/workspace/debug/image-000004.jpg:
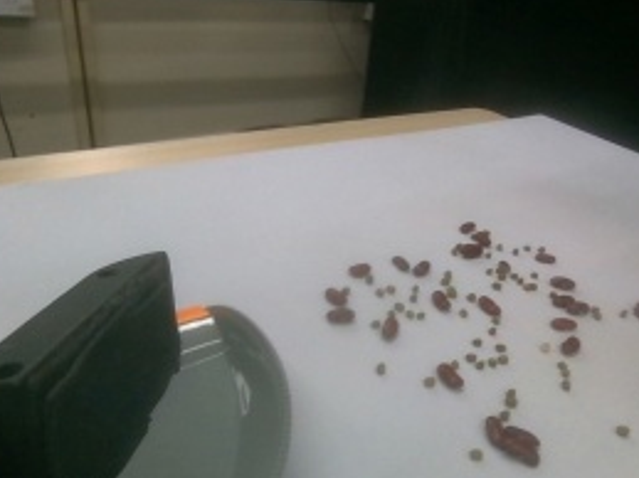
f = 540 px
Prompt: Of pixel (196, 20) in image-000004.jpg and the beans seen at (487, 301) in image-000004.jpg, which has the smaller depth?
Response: the beans seen at (487, 301) in image-000004.jpg

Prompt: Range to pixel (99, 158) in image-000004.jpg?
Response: 19.4 inches

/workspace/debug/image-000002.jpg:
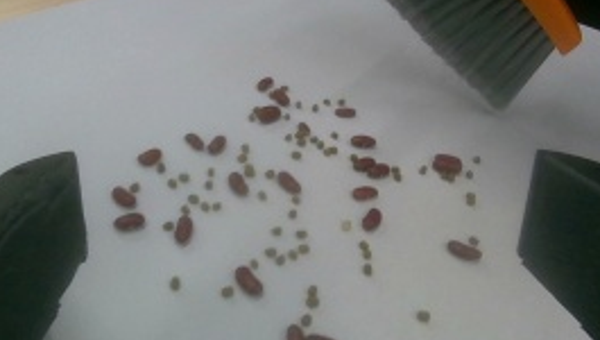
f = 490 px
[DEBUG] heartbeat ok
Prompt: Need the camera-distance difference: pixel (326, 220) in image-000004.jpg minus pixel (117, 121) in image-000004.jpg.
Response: -44.6 inches

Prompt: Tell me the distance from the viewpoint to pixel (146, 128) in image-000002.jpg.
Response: 11.7 inches

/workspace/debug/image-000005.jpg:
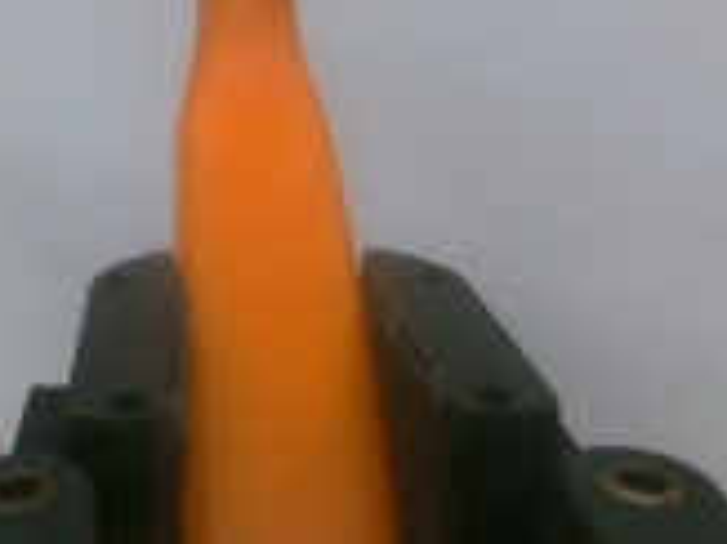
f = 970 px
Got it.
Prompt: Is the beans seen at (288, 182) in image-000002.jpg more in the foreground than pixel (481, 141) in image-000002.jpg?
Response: yes

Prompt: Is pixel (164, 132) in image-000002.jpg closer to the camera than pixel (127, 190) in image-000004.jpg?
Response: yes

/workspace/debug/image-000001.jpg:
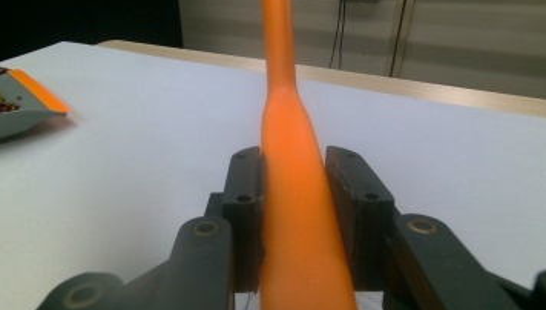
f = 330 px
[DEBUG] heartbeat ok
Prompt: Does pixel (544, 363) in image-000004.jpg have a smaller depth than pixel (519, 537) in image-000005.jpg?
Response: no

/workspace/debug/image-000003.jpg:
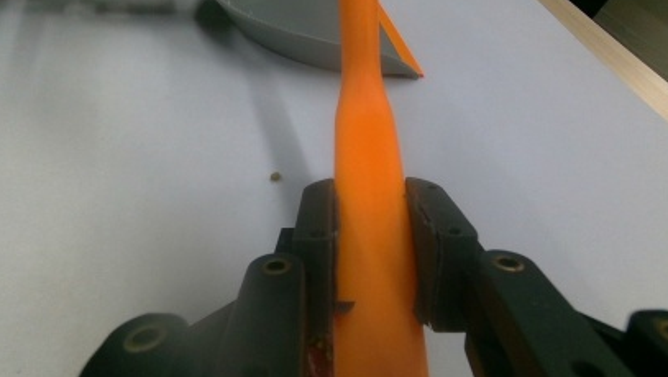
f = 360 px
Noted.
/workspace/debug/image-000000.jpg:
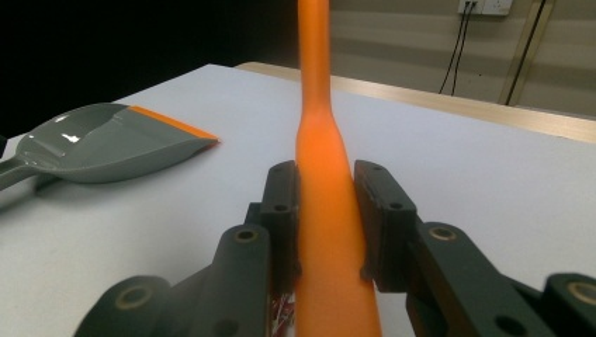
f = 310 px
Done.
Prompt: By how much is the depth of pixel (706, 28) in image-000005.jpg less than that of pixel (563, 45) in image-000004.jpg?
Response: 30.7 inches

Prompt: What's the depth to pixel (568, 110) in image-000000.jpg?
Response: 46.1 inches

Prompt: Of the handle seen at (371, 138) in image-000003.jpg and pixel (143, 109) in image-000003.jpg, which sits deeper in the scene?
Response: pixel (143, 109) in image-000003.jpg

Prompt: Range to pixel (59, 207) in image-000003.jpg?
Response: 6.4 inches

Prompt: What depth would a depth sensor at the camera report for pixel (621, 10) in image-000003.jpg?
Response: 46.8 inches

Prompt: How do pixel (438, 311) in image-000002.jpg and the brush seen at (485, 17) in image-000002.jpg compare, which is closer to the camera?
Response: pixel (438, 311) in image-000002.jpg

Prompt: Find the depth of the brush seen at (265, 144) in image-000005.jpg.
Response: 4.0 inches

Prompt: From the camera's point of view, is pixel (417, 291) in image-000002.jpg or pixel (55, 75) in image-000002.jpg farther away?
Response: pixel (55, 75) in image-000002.jpg

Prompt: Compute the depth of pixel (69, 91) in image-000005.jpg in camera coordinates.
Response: 9.6 inches

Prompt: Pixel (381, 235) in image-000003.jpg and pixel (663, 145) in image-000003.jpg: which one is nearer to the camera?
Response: pixel (381, 235) in image-000003.jpg

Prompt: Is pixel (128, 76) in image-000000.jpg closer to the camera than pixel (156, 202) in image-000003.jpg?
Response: no

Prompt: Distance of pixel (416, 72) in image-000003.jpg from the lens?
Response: 10.1 inches

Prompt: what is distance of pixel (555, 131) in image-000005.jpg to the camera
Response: 9.9 inches

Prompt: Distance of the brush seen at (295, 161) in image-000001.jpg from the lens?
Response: 4.3 inches

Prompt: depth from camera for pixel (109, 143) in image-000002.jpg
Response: 11.1 inches

